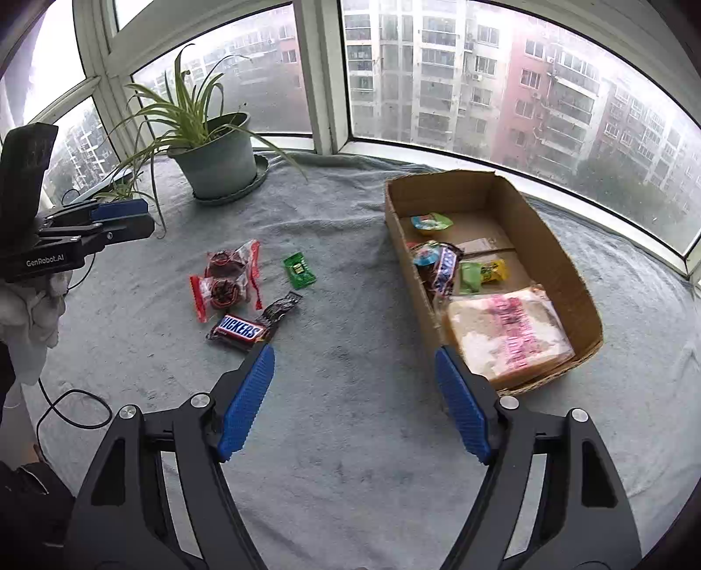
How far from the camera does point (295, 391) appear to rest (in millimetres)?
224

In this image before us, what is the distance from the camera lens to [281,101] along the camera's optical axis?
434 mm

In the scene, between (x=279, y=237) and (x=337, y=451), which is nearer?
(x=337, y=451)

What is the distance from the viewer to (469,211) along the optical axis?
34.5cm

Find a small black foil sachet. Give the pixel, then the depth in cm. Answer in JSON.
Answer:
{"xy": [280, 309], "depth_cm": 26.0}

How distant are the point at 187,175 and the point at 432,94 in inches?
16.30

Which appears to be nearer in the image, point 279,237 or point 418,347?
point 418,347

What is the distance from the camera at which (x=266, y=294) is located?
0.289 meters

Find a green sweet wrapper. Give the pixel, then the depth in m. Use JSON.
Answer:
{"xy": [299, 271], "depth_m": 0.300}

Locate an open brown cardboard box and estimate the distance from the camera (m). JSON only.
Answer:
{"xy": [565, 280], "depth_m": 0.219}

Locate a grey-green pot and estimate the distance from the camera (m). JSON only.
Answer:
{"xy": [218, 158], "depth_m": 0.341}

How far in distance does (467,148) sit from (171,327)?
51.1cm

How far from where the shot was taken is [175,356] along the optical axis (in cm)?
24.6

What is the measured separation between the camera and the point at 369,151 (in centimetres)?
43.6

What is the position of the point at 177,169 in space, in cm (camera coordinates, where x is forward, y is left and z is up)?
(52.5, 43.1, 26.7)

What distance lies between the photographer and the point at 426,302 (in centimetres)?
20.1

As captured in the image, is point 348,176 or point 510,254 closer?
point 510,254

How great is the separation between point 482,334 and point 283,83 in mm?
514

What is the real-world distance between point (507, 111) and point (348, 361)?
415 mm

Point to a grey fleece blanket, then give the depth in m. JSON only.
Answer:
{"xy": [350, 438], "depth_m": 0.197}

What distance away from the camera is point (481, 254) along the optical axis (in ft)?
0.979

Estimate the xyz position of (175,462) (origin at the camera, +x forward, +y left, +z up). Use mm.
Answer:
(174, 174, -182)
